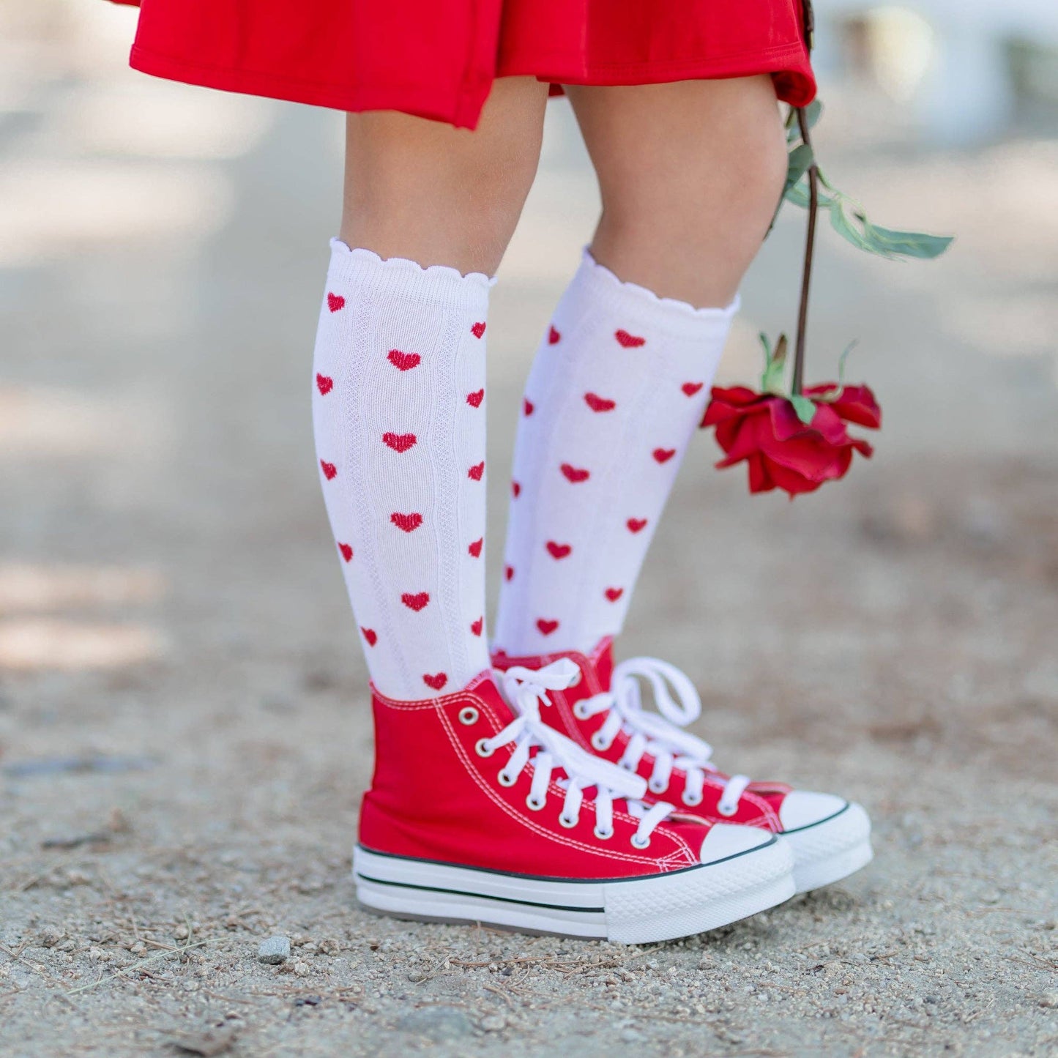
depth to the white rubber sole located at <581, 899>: 98.3 cm
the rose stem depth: 103.2 cm
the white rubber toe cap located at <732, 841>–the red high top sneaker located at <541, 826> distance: 9.7 cm
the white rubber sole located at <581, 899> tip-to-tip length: 21.6 cm
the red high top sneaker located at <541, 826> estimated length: 21.8 cm
